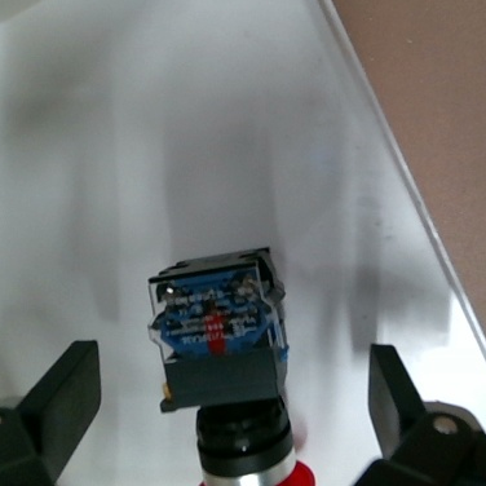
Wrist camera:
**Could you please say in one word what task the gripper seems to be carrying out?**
Grasping

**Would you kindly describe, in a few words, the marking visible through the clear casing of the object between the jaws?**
A red mark on blue

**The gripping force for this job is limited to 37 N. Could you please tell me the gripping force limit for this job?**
37 N

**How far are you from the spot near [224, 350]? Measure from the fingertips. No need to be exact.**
1 inch

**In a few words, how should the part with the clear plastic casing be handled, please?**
Grip gently, avoid cracking casing

